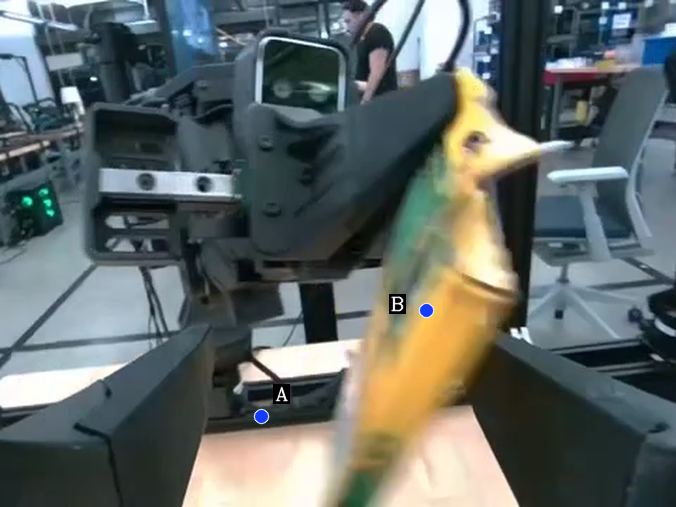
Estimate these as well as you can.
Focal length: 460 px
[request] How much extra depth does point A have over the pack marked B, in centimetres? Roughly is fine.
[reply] 47 cm
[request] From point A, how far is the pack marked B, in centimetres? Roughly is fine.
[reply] 52 cm
